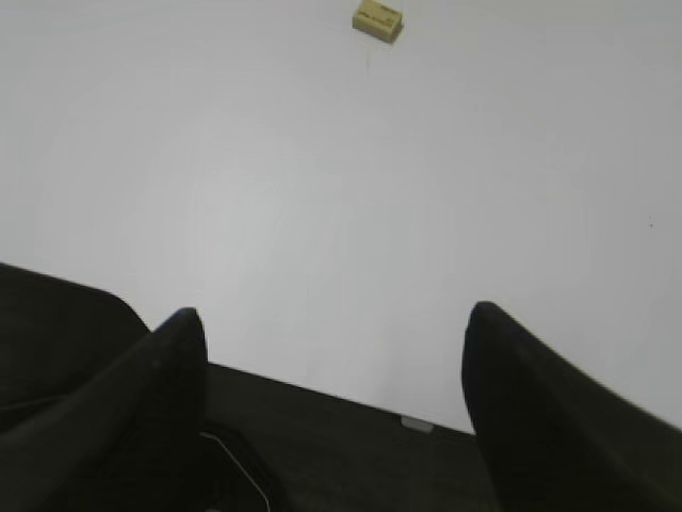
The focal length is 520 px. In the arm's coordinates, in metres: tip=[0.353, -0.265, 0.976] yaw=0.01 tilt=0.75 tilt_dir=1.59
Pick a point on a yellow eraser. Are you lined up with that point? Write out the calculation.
Yellow eraser: pixel (375, 18)
Spot straight below the gripper: (336, 385)
Error right in the picture ≈ 0.032 m
Error up in the picture ≈ 0.255 m
Picture right, in the arm's axes = (cos(yaw), sin(yaw)) = (cos(0.01), sin(0.01)) = (1.000, 0.010)
Picture up, in the arm's axes = (-sin(yaw), cos(yaw)) = (-0.010, 1.000)
Move = error right · picture right + error up · picture up = 0.032 · (1.000, 0.010) + 0.255 · (-0.010, 1.000) = (0.029, 0.255) m
Target = tip + move = (0.353, -0.265) + (0.029, 0.255) = (0.382, -0.010) m
Length of the move = √(0.029² + 0.255²) = 0.257 m
Lined up (within 0.02 m)? 0.257 ≥ 0.02, so no
